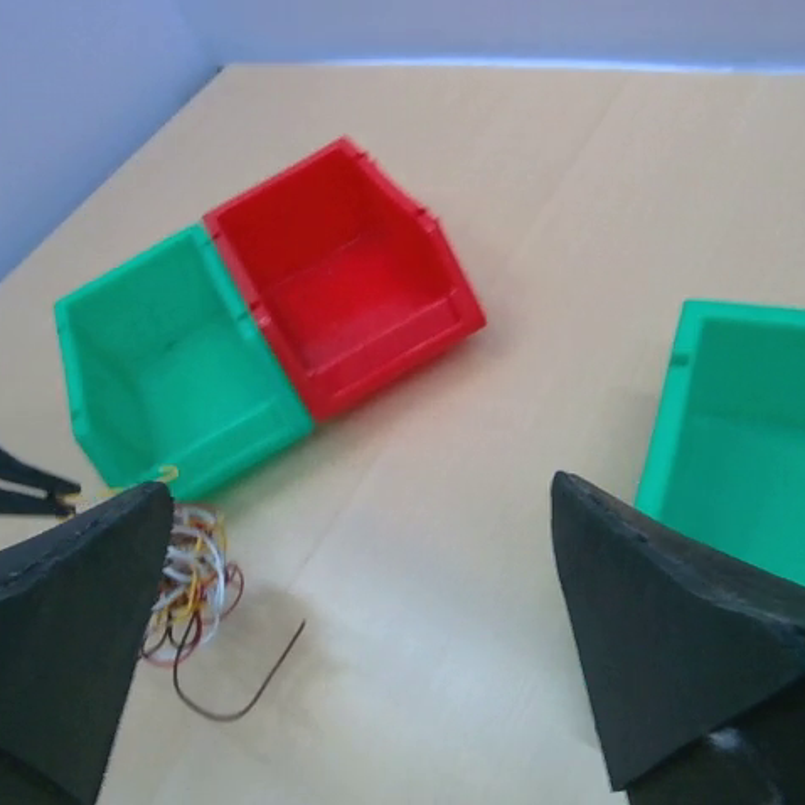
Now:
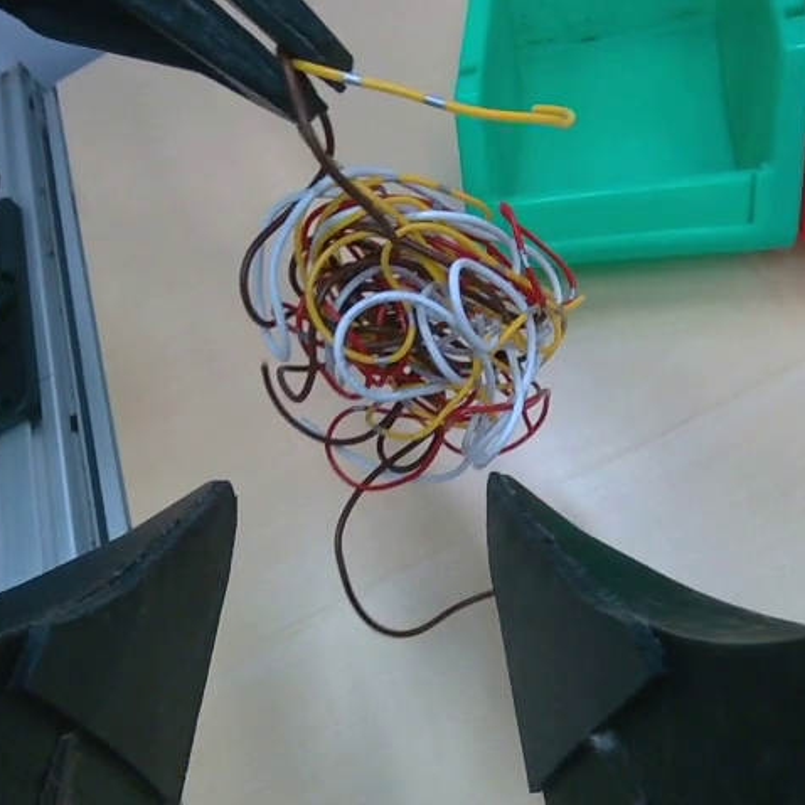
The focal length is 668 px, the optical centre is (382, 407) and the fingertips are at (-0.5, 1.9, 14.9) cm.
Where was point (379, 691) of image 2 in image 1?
out of view
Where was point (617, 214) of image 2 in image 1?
[211, 454]
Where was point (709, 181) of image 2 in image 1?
[251, 413]
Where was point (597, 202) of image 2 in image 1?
[196, 453]
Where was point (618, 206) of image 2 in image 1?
[209, 449]
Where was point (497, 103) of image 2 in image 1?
[113, 420]
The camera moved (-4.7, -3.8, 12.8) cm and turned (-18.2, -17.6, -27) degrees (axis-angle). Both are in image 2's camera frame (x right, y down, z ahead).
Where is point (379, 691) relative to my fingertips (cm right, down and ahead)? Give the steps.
Same point in image 1: out of view, so can't triangulate
Depth ≈ 23.8 cm
Right of the camera = (x - centre x) × depth / focal length = (379 - 382) × 23.8 / 668 = -0.1 cm
Down from the camera = (y - centre y) × depth / focal length = (691 - 407) × 23.8 / 668 = 10.1 cm
Offset = (right, down, depth) - fingertips = (-0.1, 10.1, 23.8) - (-0.5, 1.9, 14.9) = (0.4, 8.2, 8.9) cm
Would closing now pinch that exact spot? no
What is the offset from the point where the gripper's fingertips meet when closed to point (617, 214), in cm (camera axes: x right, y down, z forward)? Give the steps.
Same point in image 1: (211, 454)
Lens distortion: small
Corrected for the turn = (211, 454) rotated by (18.2, 17.6, 27) degrees = (459, 210)
Shift in x = 459 - 617 = -158 px
Pixels from centre = 459 - 382 = 77 px
Depth = (focal length × move right - pixels from centre × move ahead) / shift = (668 × (-4.7) - 77 × 12.8) / (-158) = (-3139.6 - 985.6) / (-158) = -4125.2 / (-158) = 26.1 cm
Right of the camera = (x - centre x) × depth / focal length = (617 - 382) × 26.1 / 668 = 9.2 cm
Down from the camera = (y - centre y) × depth / focal length = (214 - 407) × 26.1 / 668 = -7.5 cm
Offset = (right, down, depth) - fingertips = (9.2, -7.5, 26.1) - (-0.5, 1.9, 14.9) = (9.7, -9.4, 11.2) cm
Would closing now pinch that exact spot? no
